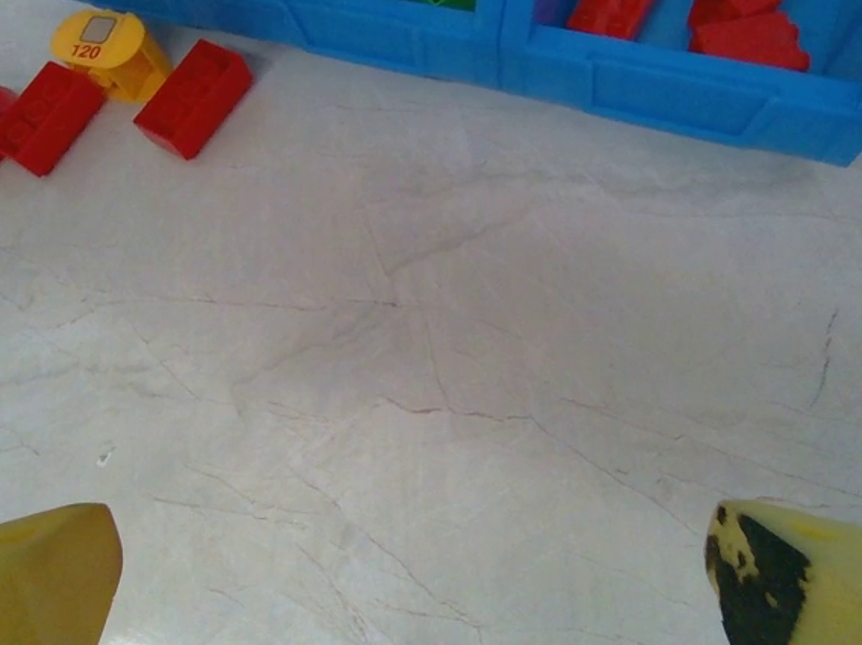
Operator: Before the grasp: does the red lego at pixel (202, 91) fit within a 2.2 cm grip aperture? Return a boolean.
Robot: False
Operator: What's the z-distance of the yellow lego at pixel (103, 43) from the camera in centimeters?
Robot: About 34.1 cm
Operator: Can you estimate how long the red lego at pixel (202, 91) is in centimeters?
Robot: About 6.6 cm
